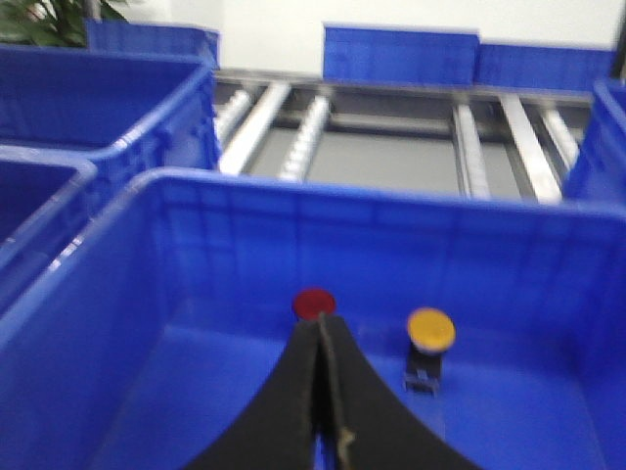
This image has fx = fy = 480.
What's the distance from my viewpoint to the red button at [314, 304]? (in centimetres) 40.5
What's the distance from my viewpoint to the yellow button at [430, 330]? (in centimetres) 38.2
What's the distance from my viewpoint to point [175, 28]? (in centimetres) 153.9
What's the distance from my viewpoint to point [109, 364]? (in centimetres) 38.2
